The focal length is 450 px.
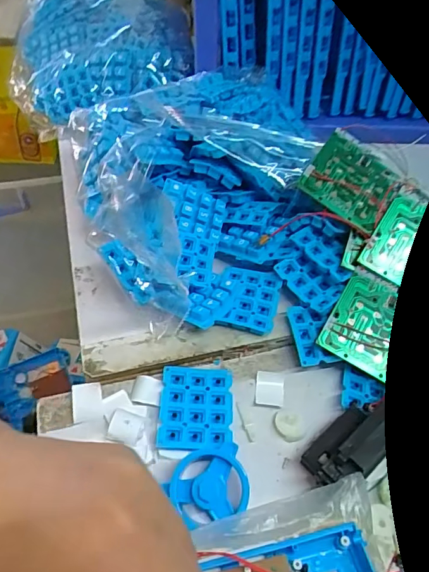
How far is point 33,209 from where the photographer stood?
1.410 m

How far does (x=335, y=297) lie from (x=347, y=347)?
0.041 metres

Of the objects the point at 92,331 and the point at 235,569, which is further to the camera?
the point at 92,331

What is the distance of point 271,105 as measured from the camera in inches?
17.47

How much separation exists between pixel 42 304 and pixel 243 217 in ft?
3.231

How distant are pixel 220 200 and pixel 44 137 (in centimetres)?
26.6

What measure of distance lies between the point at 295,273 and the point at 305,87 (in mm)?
265

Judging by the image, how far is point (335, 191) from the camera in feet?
1.210

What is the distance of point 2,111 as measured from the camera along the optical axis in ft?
4.603

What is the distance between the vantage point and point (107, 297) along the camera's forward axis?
372 mm

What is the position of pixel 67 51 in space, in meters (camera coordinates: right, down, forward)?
(-0.172, -0.274, 0.532)

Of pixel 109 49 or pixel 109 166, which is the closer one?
pixel 109 166

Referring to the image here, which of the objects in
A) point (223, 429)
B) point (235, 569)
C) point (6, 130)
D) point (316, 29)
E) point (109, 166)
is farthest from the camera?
point (6, 130)

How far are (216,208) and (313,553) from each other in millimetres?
270

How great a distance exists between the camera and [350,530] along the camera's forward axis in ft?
0.788

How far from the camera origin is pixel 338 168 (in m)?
0.376

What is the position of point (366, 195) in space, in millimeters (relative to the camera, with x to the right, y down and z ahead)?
(125, -74, 372)

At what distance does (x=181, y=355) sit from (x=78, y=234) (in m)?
0.164

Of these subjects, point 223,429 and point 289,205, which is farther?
point 289,205

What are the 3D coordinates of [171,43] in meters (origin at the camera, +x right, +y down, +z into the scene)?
(-0.050, -0.280, 0.526)

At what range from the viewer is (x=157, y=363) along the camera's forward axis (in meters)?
0.336

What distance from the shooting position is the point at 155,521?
0.177 metres

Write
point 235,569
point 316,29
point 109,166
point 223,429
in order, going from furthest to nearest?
1. point 316,29
2. point 109,166
3. point 223,429
4. point 235,569
